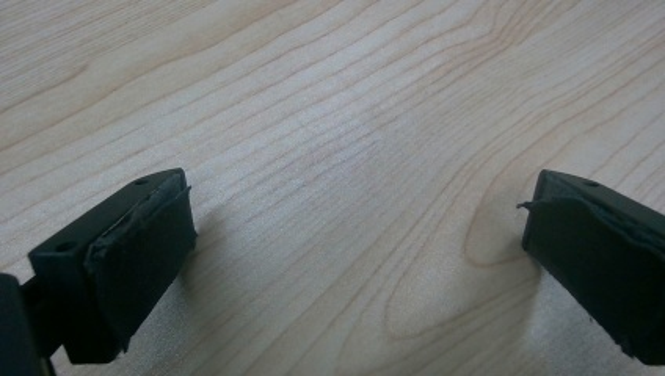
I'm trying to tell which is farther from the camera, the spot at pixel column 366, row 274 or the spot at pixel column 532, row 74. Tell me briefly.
The spot at pixel column 532, row 74 is the farther one.

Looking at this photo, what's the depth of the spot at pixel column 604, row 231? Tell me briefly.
About 6.3 cm.

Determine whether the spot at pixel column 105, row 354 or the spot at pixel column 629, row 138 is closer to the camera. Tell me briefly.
The spot at pixel column 105, row 354, I think.

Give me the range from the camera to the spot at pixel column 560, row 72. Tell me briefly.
The camera is 11.4 cm from the spot at pixel column 560, row 72.

